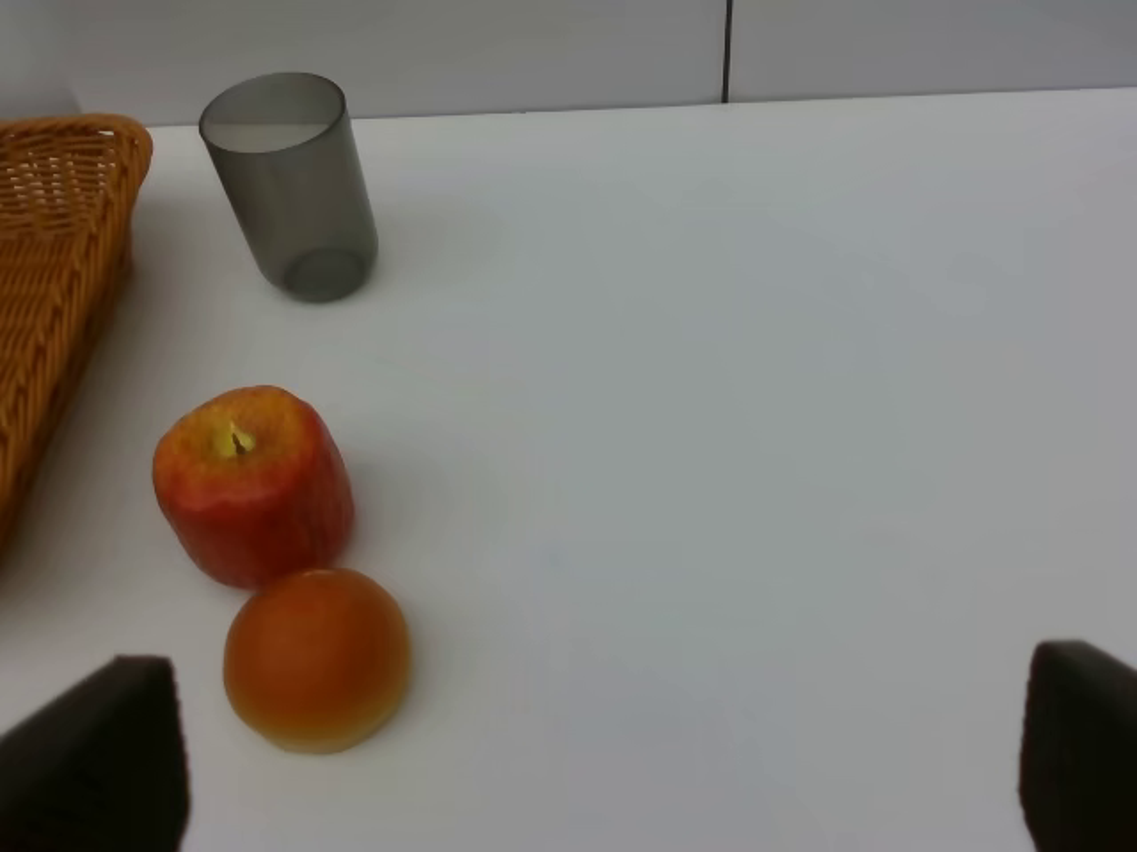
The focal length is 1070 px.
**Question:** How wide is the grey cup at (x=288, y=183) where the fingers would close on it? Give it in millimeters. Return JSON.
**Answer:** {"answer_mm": 64}

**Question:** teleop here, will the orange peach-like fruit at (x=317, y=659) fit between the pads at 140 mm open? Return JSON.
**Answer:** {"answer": true}

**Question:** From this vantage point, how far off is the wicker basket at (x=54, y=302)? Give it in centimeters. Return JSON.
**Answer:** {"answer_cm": 46.7}

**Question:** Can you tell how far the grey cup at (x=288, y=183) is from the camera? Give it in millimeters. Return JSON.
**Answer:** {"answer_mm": 492}

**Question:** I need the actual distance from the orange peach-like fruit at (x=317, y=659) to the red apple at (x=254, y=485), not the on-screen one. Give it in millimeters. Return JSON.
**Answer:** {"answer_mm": 71}

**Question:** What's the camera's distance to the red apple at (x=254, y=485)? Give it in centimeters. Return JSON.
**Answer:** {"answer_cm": 39.6}

